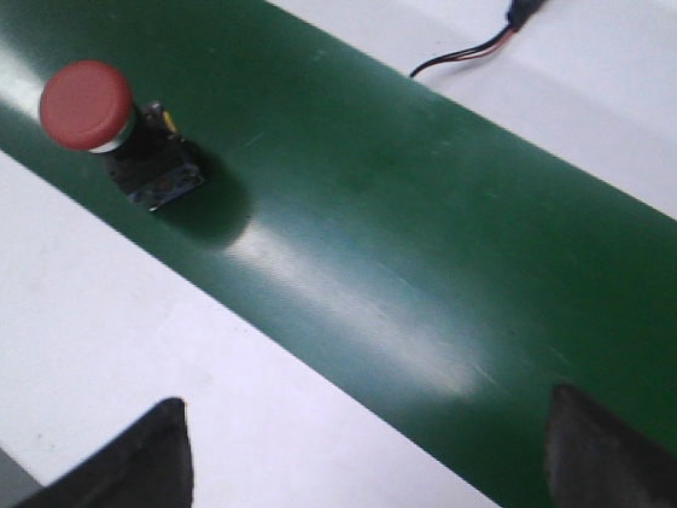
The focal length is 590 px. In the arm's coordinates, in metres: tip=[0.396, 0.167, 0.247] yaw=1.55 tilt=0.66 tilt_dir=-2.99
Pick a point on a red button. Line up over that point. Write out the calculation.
Red button: at (88, 105)
Going straight down, the gripper lands at: (425, 446)
Gap right in the picture ≈ -0.103 m
Gap up in the picture ≈ 0.114 m
Picture right, in the arm's axes = (cos(yaw), sin(yaw)) = (cos(1.55), sin(1.55)) = (0.021, 1.000)
Picture up, in the arm's axes = (-sin(yaw), cos(yaw)) = (-1.000, 0.021)
Move = gap right · picture right + gap up · picture up = -0.103 · (0.021, 1.000) + 0.114 · (-1.000, 0.021) = (-0.116, -0.101) m
Goal = tip + move = (0.396, 0.167) + (-0.116, -0.101) = (0.280, 0.066) m
Length of the move = √((-0.116)² + (-0.101)²) = 0.154 m
Lined up before moving (within 0.02 m)? 0.154 ≥ 0.02, so no
